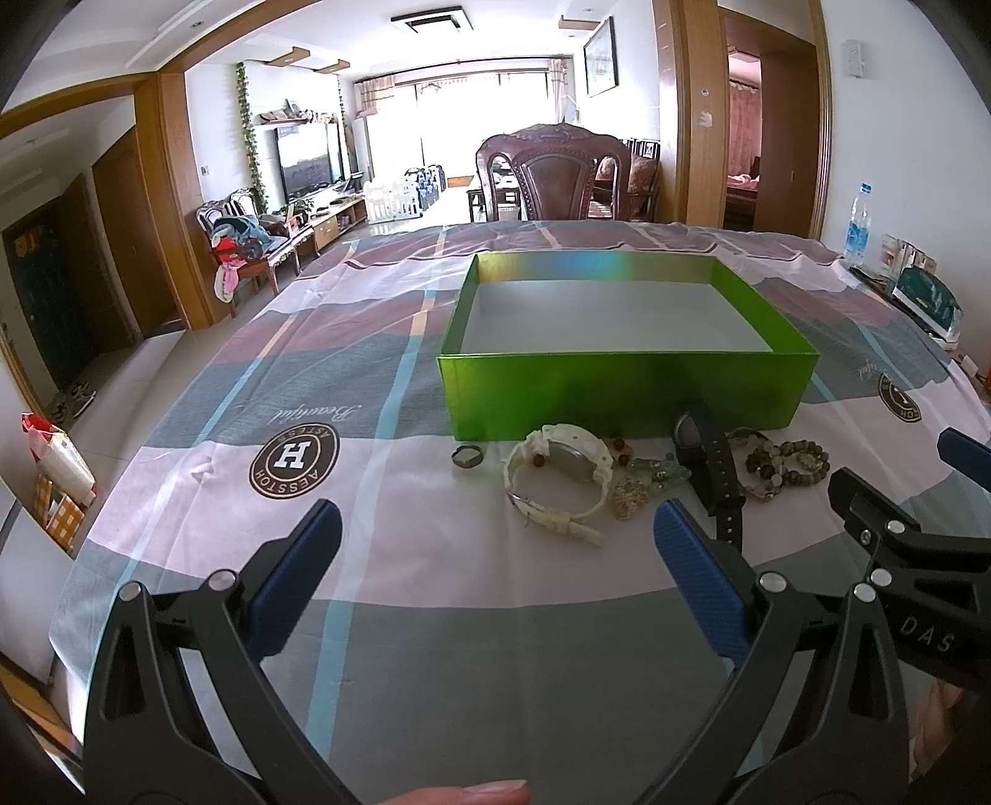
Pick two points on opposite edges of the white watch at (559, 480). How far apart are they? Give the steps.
Actual span: about 6.2 cm
Edge pixels: (545, 527), (577, 426)
Span in pixels = sqrt((577 - 545)^2 + (527 - 426)^2) = 106 px
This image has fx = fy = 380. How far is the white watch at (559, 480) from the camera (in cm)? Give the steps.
Depth = focal length * actual span / span in pixels = 380 * 6.2 / 106 = 22.2 cm
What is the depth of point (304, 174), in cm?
356.6
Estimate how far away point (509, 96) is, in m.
4.28
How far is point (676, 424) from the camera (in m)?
0.24
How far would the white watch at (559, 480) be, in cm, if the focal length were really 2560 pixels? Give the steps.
Depth = focal length * actual span / span in pixels = 2560 * 6.2 / 106 = 149.7 cm
